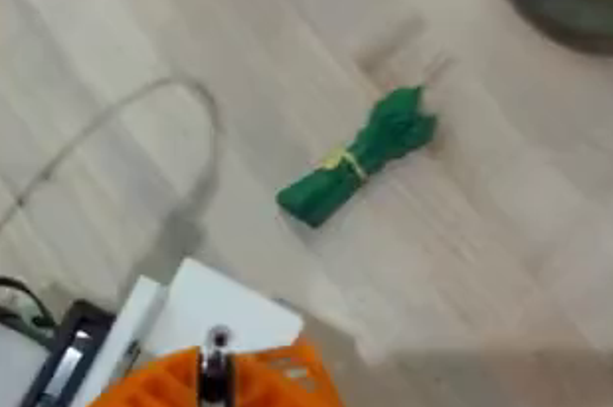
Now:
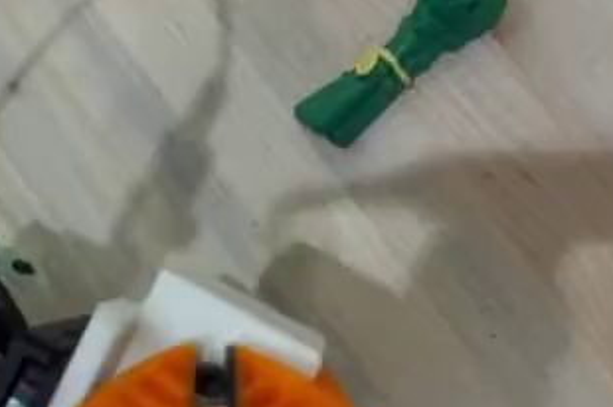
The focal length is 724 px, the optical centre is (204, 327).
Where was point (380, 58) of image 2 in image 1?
[343, 158]
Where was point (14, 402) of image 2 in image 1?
[72, 351]
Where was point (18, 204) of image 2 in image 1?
[41, 268]
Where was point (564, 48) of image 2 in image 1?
[480, 158]
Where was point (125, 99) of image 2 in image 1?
[139, 187]
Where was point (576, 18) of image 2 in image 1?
[488, 137]
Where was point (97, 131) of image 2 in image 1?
[114, 211]
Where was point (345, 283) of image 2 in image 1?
[315, 336]
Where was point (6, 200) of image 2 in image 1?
[32, 266]
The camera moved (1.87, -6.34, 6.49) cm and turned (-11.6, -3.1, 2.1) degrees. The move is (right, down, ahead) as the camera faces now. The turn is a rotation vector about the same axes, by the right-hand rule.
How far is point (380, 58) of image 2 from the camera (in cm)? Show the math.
Match in image 1: (343, 158)
Lens distortion: small
Without the rotation = (343, 158) rotated by (11.6, 3.1, -2.1) degrees = (386, -16)
Disparity in y = -16 - 58 = -74 px
Pixels from centre = -16 - 327 = -343 px
Depth = (focal length × move down - pixels from centre × move ahead) / disparity = (724 × (-6.34) - (-343) × 6.49) / (-74) = (-4590.16 - (-2226.07)) / (-74) = -2364.09 / (-74) = 31.9 cm
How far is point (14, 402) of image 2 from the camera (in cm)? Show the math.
Match in image 1: (72, 351)
Lens distortion: small
Without the rotation = (72, 351) rotated by (11.6, 3.1, -2.1) degrees = (109, 208)
Disparity in y = 208 - 402 = -194 px
Pixels from centre = 208 - 327 = -119 px
Depth = (focal length × move down - pixels from centre × move ahead) / disparity = (724 × (-6.34) - (-119) × 6.49) / (-194) = (-4590.16 - (-772.31)) / (-194) = -3817.85 / (-194) = 19.7 cm
